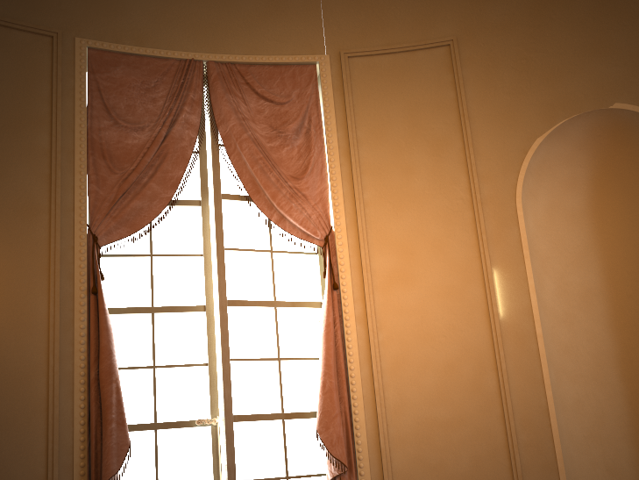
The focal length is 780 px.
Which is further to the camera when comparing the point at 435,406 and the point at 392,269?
the point at 392,269

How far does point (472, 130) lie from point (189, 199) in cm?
166

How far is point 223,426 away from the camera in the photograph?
400 cm

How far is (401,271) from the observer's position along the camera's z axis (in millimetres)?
4258

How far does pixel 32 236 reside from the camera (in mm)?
3912

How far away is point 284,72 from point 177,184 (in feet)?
3.17

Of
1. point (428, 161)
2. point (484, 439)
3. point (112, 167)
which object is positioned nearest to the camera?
point (484, 439)

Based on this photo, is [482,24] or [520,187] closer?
[520,187]

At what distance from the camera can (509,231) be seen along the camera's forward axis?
4224 millimetres

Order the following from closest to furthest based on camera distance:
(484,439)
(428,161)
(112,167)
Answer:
(484,439), (112,167), (428,161)

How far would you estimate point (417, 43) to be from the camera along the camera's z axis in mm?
4669

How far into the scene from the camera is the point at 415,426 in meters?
3.98

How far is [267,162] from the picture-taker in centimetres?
444

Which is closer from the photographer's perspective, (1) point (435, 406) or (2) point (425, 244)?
(1) point (435, 406)

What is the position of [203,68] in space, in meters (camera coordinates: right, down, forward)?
(-0.67, -0.99, 4.60)

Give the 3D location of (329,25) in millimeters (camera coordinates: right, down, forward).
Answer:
(62, -1297, 4780)

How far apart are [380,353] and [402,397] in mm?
260

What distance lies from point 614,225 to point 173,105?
262 centimetres

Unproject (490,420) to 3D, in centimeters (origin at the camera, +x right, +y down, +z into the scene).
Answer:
(88, 93, 394)

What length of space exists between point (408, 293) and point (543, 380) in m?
0.85

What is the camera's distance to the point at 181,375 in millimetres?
4156

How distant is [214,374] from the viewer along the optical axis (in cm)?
417

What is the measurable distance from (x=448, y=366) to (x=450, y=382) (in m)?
0.08
